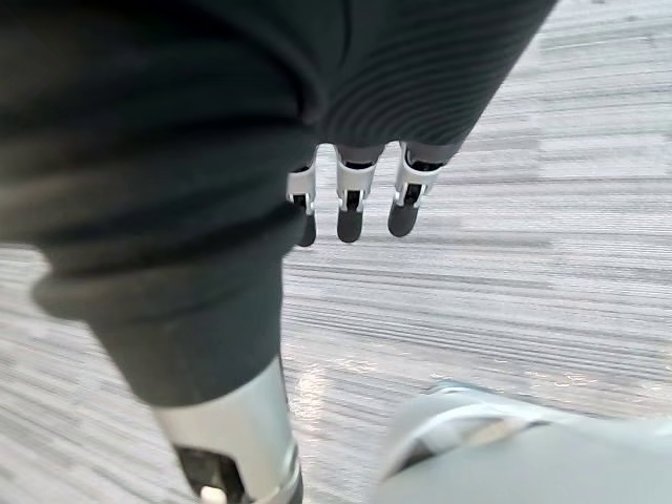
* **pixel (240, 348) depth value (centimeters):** 6.3
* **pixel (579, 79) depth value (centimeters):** 51.2
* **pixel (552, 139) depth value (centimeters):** 50.9
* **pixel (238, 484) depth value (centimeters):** 6.8
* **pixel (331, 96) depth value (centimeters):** 6.7
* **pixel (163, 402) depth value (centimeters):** 6.1
